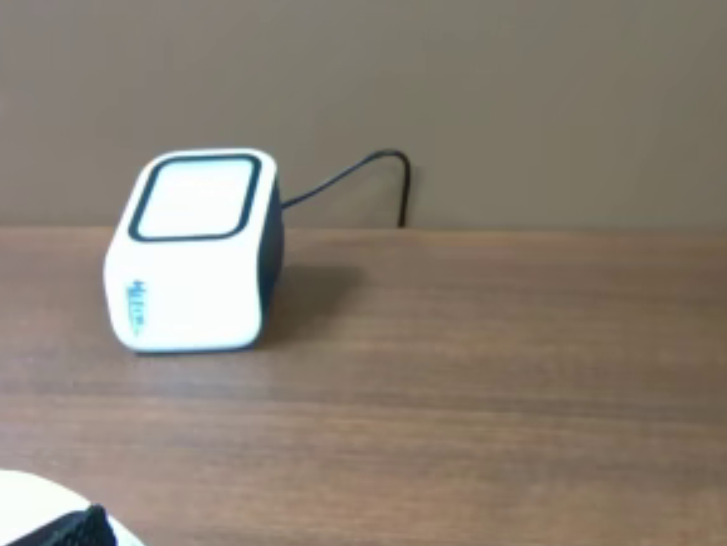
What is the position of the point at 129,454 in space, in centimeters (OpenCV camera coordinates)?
(-11.3, 9.0, 43.4)

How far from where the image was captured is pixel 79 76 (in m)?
0.660

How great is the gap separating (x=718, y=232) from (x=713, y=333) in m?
0.151

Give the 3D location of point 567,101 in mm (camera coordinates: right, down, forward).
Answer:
(147, -123, 568)

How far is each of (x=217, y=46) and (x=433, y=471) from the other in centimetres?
37.3

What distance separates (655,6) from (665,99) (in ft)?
0.215

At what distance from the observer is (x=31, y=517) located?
0.265 meters

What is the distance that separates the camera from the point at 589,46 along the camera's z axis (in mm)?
546

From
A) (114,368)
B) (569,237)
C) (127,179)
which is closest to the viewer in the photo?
(114,368)

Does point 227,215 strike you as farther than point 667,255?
No

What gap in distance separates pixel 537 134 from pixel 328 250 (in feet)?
0.585

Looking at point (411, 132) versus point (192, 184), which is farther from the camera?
point (411, 132)

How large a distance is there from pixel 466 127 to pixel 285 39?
0.145m

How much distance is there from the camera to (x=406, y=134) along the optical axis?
2.013ft

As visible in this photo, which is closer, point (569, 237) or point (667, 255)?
point (667, 255)

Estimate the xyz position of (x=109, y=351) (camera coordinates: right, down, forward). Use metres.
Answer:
(-0.149, 0.047, 0.528)

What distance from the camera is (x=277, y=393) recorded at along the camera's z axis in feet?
1.527

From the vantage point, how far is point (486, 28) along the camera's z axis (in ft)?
1.837

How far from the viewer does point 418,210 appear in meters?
0.640

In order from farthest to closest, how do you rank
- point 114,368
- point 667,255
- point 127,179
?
point 127,179 > point 667,255 > point 114,368

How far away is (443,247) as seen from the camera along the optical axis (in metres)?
0.610

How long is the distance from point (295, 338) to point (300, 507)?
0.151m

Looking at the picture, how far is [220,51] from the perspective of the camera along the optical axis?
621 mm
